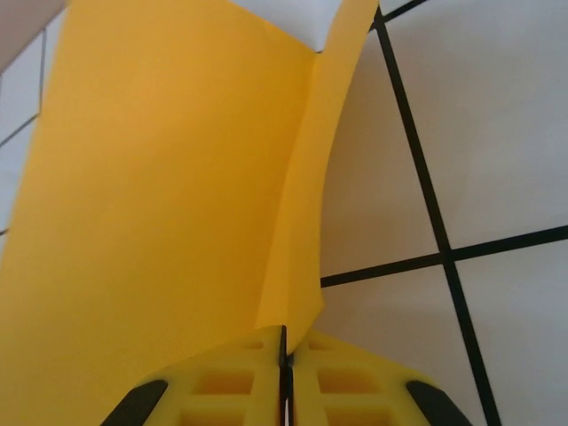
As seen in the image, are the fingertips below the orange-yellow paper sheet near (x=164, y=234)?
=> Yes.
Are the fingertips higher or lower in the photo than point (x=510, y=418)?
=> The fingertips are higher in the photo.
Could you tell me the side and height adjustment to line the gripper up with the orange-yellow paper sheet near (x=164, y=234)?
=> I'd say 0.043m left and 0.012m up.
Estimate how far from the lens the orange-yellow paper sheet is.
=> I'd say 0.123m.
